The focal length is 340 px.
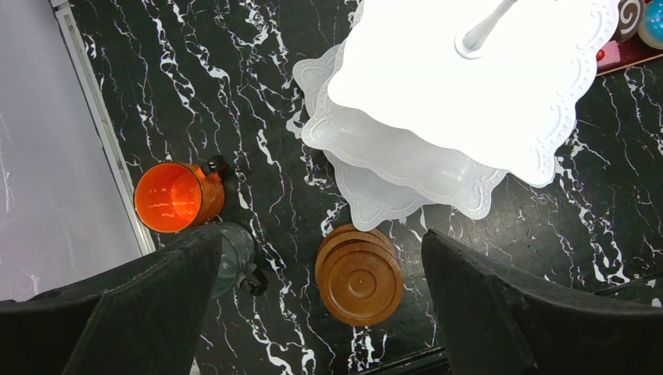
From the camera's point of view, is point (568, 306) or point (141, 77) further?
point (141, 77)

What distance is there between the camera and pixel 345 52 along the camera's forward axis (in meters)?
0.21

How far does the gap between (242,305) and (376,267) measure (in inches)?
7.95

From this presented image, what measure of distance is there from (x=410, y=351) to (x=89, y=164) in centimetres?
54.0

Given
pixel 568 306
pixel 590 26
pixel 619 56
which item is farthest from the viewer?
pixel 619 56

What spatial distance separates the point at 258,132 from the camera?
0.48 metres

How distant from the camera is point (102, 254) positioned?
1.518ft

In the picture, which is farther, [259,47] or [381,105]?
[259,47]

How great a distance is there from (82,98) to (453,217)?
601 millimetres

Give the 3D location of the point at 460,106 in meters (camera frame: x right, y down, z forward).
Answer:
(0.084, -0.053, 0.210)

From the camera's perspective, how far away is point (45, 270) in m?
0.37

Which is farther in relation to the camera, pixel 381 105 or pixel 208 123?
pixel 208 123

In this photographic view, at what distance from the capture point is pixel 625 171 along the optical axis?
1.467ft

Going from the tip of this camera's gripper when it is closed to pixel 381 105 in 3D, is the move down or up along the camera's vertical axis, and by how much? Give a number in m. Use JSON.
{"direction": "up", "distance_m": 0.070}

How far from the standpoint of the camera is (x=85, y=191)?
0.47 meters

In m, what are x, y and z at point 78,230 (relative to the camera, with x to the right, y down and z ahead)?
(-0.324, 0.052, 0.438)

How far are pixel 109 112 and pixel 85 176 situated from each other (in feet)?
0.32

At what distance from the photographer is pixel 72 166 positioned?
468 millimetres

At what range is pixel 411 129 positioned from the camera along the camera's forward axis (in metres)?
0.21

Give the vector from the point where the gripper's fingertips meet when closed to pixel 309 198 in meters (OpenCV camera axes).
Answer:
(-0.019, -0.007, 0.328)

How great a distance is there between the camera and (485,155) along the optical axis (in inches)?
8.06

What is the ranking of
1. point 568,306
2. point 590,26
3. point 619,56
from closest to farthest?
1. point 568,306
2. point 590,26
3. point 619,56

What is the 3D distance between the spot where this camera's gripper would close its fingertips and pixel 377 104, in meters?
0.10

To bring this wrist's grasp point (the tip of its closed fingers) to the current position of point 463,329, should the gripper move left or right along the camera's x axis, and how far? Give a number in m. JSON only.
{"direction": "right", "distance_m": 0.045}

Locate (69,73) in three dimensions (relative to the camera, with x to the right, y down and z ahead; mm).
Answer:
(-406, -187, 530)

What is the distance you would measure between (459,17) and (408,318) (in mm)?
387

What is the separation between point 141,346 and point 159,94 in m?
0.48
